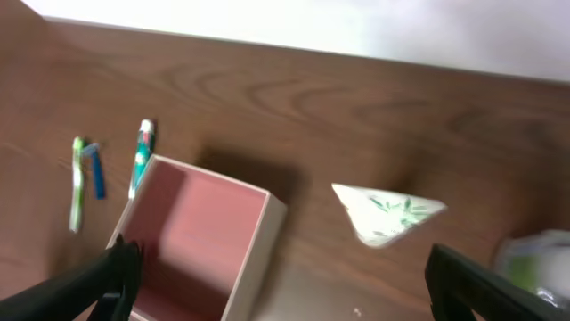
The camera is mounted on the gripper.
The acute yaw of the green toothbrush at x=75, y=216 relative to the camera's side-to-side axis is 80°.
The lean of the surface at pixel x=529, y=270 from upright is 3°.
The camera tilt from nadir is 24°.
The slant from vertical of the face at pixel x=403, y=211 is 15°.
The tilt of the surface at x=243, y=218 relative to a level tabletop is 1°.
